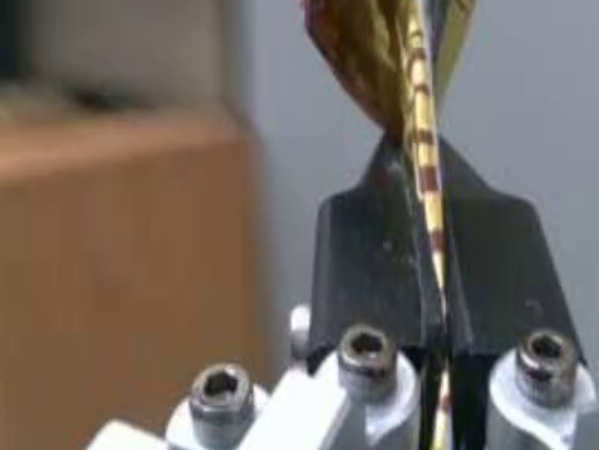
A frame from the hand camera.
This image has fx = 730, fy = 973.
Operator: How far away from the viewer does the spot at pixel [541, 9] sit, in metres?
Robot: 0.536 metres
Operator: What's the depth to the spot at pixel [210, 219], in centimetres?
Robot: 69.2 centimetres
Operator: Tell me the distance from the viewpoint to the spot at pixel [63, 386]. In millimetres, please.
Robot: 578 millimetres
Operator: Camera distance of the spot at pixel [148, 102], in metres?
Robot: 0.834 metres
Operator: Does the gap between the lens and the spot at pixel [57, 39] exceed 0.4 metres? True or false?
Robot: true
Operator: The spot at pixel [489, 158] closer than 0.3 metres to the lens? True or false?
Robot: false
